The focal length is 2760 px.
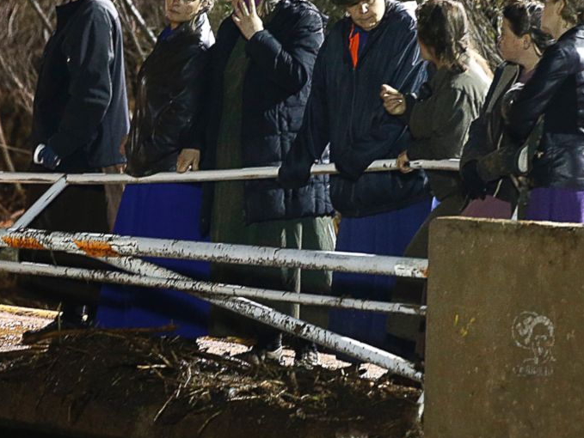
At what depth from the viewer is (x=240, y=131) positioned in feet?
38.0

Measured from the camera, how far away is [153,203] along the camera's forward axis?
1220 centimetres

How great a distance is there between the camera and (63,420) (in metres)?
9.67

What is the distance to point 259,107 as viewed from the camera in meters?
11.4

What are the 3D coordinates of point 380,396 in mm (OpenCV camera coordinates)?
(298, 598, 9278)

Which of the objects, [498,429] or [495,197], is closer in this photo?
[498,429]

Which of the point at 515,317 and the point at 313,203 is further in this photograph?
the point at 313,203

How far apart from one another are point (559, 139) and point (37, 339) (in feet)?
9.44

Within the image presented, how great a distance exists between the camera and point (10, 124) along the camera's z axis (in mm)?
36190

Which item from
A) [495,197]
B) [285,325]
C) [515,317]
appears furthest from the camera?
[495,197]

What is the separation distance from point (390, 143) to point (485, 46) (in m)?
5.66

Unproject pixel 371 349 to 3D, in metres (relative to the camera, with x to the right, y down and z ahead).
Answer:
(0.24, 0.40, 8.34)

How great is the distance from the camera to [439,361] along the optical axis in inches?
296

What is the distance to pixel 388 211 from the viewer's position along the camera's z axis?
36.6 feet

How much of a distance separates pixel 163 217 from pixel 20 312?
2.95 meters

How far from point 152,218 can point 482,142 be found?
260 centimetres

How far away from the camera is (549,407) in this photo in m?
7.25

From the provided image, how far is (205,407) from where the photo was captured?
368 inches

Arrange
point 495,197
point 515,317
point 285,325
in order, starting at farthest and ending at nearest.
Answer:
point 495,197 > point 285,325 > point 515,317

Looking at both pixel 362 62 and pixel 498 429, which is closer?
pixel 498 429

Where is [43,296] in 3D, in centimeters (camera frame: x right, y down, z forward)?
(-112, 35, 1245)

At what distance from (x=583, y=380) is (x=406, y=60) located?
153 inches

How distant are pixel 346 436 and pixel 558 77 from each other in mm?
1715
